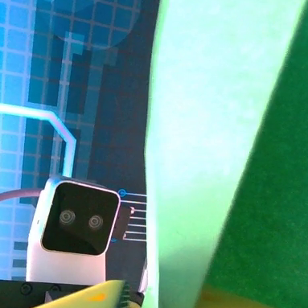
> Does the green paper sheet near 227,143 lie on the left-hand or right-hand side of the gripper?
right
